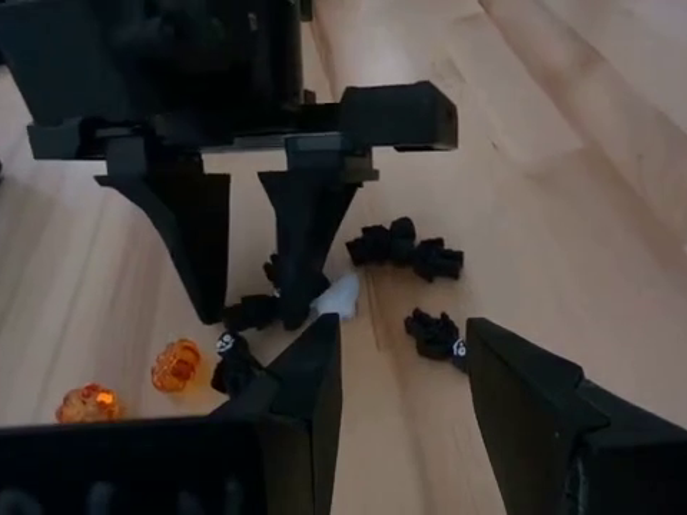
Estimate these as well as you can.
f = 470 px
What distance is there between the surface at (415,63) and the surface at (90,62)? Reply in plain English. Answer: Approximately 244 mm.
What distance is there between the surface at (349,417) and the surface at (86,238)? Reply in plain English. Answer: Approximately 204 mm.
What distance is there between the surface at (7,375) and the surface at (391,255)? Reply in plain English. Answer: Approximately 192 mm.
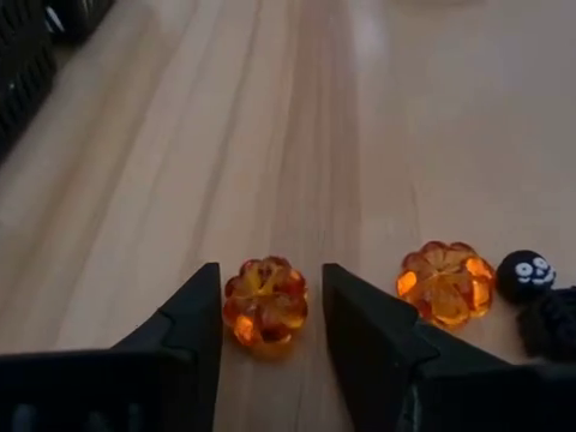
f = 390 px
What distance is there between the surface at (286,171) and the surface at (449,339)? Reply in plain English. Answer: Approximately 80 mm.
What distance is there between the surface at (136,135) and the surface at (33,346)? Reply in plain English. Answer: Approximately 83 mm.
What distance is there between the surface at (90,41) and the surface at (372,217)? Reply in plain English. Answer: Approximately 168 mm.
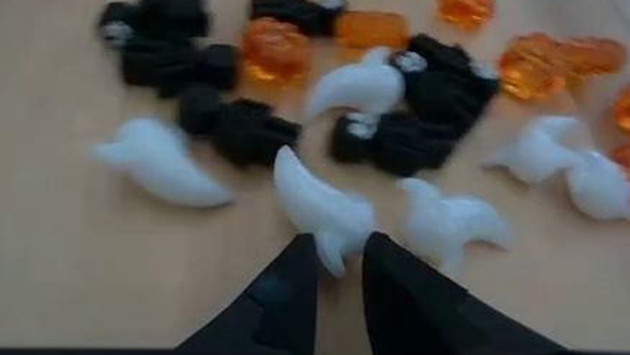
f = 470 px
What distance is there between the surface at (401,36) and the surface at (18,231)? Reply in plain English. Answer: Approximately 126 mm.
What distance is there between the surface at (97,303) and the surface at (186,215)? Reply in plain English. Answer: Approximately 29 mm.
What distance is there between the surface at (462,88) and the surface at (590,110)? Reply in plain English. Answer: Approximately 58 mm.
